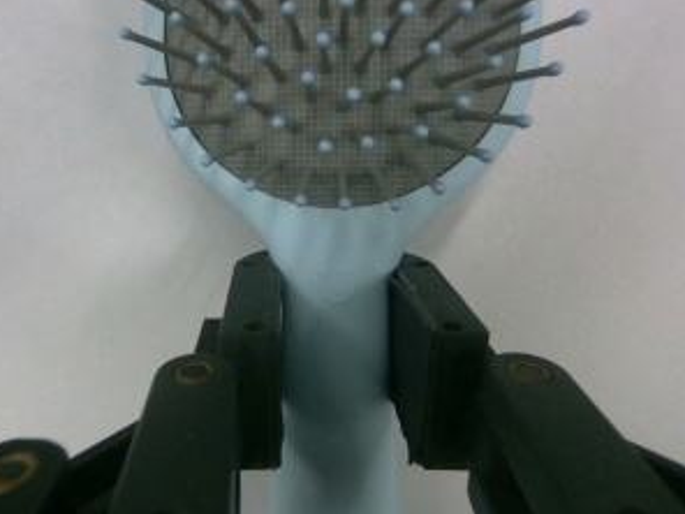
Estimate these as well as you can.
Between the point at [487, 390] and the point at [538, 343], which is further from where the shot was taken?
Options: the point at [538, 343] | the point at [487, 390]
the point at [538, 343]
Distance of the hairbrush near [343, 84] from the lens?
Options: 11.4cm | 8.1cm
8.1cm
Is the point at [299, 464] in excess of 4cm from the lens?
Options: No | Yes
Yes
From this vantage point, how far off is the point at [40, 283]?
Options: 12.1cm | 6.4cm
12.1cm
